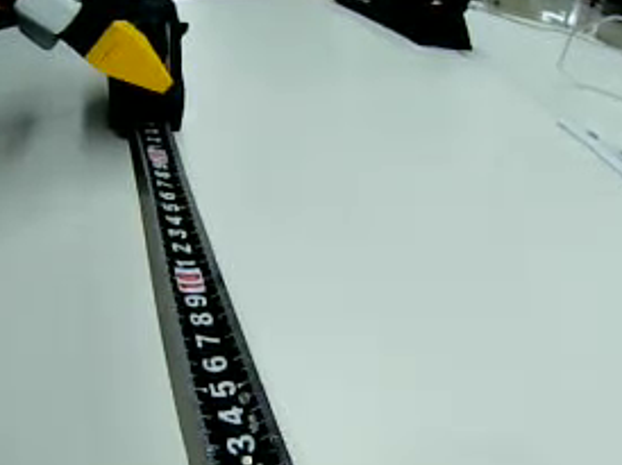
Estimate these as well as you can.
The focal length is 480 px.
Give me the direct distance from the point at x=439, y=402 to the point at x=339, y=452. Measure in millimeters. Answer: 42 mm
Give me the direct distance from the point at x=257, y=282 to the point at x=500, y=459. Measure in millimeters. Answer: 117 mm
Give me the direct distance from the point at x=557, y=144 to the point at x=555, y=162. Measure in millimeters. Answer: 37 mm
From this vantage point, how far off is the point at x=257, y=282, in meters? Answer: 0.196 m
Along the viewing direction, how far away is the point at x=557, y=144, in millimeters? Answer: 345 mm
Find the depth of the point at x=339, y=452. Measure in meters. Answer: 0.142 m
